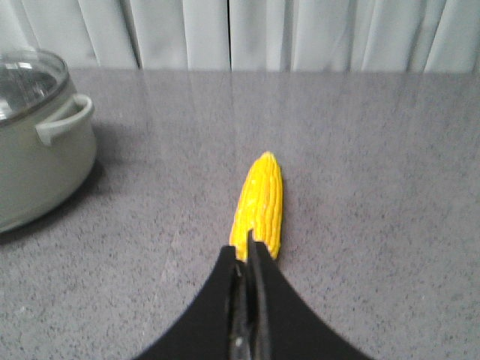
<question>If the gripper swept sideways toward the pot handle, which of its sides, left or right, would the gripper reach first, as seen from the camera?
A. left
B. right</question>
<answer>B.</answer>
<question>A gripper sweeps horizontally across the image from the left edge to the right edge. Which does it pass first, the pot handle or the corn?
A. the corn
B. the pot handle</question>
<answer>B.</answer>
